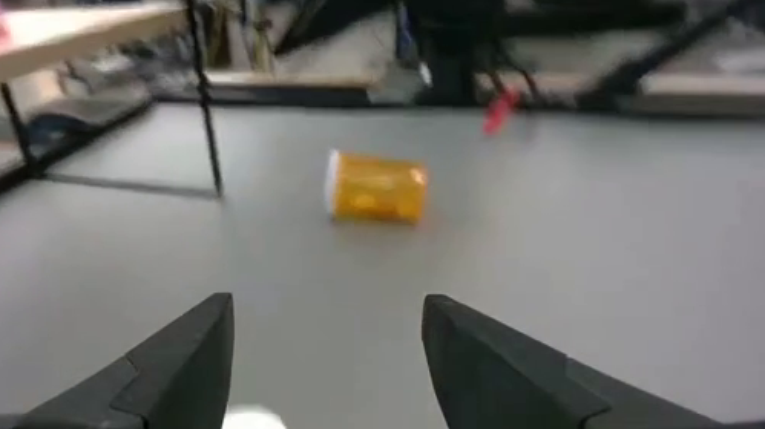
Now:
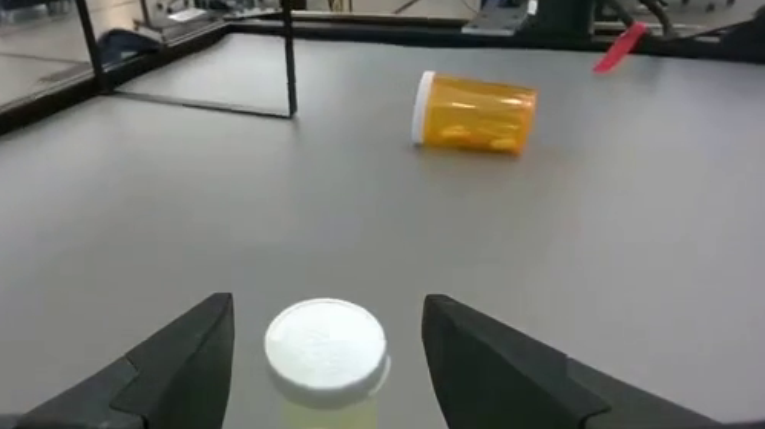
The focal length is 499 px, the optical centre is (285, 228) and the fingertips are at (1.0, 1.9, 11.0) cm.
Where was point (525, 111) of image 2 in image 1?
[420, 183]
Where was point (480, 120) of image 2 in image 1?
[384, 190]
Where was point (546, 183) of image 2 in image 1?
[443, 247]
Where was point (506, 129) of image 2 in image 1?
[406, 198]
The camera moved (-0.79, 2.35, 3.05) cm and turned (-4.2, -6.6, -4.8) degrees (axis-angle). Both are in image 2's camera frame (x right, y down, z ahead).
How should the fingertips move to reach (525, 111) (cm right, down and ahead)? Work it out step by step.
In image 1: (420, 183)
Lens distortion: small
Without the rotation = (420, 183) rotated by (4.2, 6.6, 4.8) degrees = (491, 158)
Parallax in y = 158 - 111 = 47 px
Pixels from centre = 158 - 228 = -70 px
Depth = (focal length * move down - pixels from centre * move ahead) / parallax = (499 * 2.35 - (-70) * 3.05) / 47 = (1172.65 - (-213.5)) / 47 = 1386.15 / 47 = 29.5 cm
Right of the camera ≈ 14.3 cm
Down from the camera ≈ -7.0 cm
From the fingertips = (right, down, depth) - fingertips = (14.3, -7.0, 29.5) - (1.0, 1.9, 11.0) = (13.3, -8.9, 18.5) cm
Between the fingers? no
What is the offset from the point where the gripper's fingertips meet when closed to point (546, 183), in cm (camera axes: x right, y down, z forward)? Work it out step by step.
In image 1: (443, 247)
Lens distortion: small
Without the rotation = (443, 247) rotated by (4.2, 6.6, 4.8) degrees = (508, 227)
Parallax in y = 227 - 183 = 44 px
Pixels from centre = 227 - 228 = -1 px
Depth = (focal length * move down - pixels from centre * move ahead) / parallax = (499 * 2.35 - (-1) * 3.05) / 44 = (1172.65 - (-3.05)) / 44 = 1175.7 / 44 = 26.7 cm
Right of the camera ≈ 14.2 cm
Down from the camera ≈ -2.4 cm
From the fingertips = (right, down, depth) - fingertips = (14.2, -2.4, 26.7) - (1.0, 1.9, 11.0) = (13.2, -4.3, 15.7) cm
Between the fingers? no
